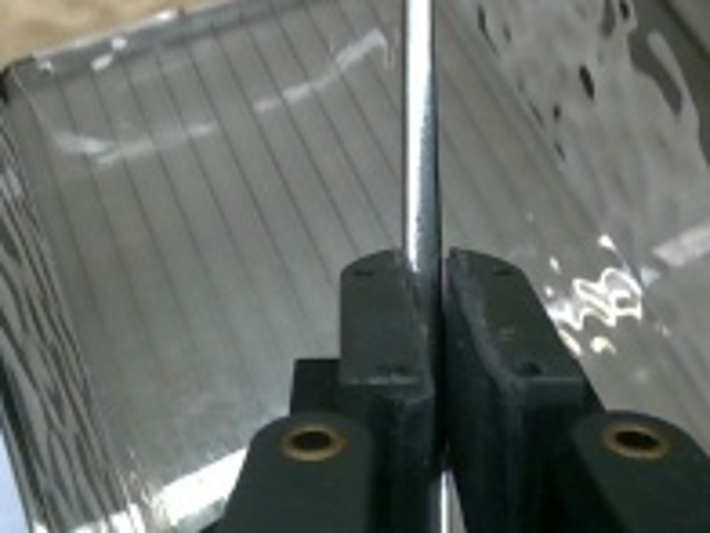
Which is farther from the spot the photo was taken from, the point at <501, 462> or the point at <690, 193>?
the point at <690, 193>
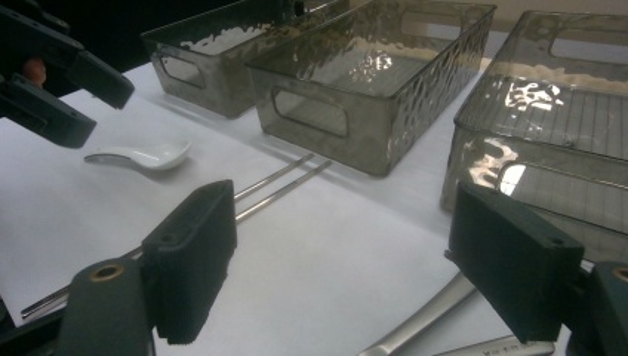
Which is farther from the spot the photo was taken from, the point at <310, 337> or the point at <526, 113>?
the point at <526, 113>
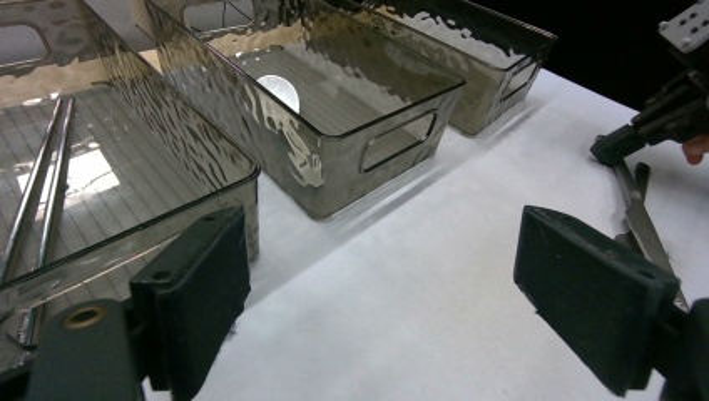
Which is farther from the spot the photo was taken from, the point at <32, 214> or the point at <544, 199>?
the point at <544, 199>
